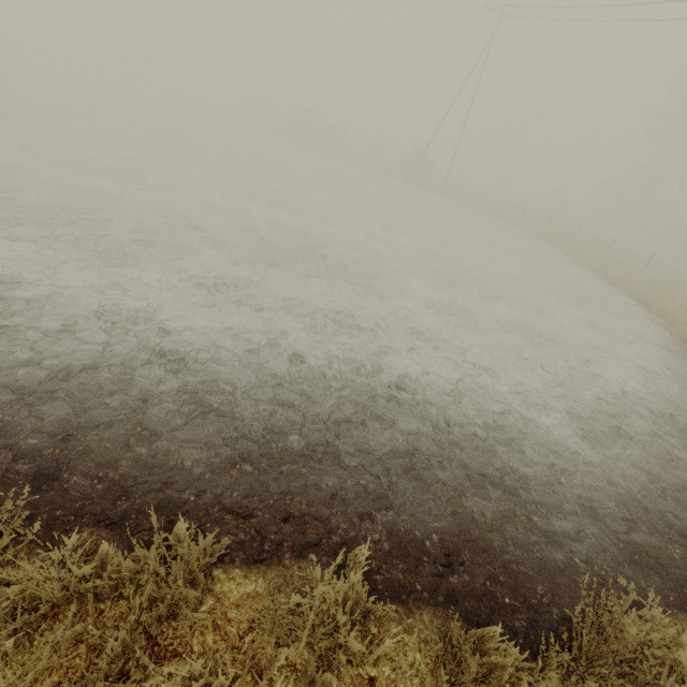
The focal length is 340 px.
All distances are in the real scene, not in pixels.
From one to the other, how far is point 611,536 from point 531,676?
218cm

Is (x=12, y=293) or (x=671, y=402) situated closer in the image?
(x=12, y=293)

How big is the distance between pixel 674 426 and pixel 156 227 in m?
11.4

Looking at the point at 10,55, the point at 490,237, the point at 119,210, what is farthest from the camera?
the point at 10,55

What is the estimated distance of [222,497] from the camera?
9.87ft

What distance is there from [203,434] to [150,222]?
6.88 m

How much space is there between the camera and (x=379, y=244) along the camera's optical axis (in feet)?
39.3

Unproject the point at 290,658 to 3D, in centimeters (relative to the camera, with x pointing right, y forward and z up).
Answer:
(-34, 222, -204)

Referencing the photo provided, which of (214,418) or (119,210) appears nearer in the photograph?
(214,418)

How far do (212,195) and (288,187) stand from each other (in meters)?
5.72

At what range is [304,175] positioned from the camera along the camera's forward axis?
20953 millimetres

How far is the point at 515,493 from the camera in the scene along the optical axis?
3930 mm

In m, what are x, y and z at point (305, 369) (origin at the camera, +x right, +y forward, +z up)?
(-0.54, 4.90, -0.38)

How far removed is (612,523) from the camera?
3904 mm

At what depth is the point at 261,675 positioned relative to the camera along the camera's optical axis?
2.12 meters

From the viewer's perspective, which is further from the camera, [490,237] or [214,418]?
[490,237]

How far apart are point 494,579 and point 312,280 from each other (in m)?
6.27

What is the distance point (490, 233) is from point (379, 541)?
2049cm

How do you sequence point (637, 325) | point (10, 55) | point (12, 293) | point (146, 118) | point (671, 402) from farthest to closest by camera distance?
point (10, 55)
point (146, 118)
point (637, 325)
point (671, 402)
point (12, 293)

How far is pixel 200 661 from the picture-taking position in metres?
1.90

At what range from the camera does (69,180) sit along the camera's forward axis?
9.32 metres

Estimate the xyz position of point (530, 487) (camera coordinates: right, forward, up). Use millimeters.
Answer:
(2217, 4066, -1709)
